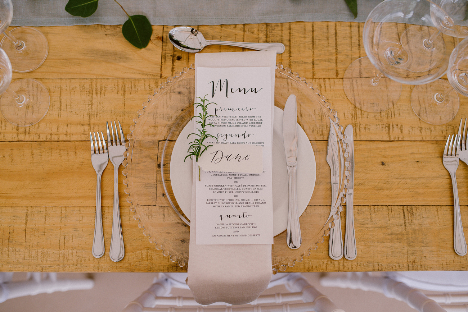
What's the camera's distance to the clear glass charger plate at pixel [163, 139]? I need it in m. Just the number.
0.437
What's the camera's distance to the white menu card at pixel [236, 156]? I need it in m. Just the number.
0.399
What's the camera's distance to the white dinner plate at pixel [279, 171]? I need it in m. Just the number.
0.420
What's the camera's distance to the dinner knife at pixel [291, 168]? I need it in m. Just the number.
0.418
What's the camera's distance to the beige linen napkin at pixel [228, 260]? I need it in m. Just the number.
0.393
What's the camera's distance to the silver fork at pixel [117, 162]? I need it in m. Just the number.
0.488
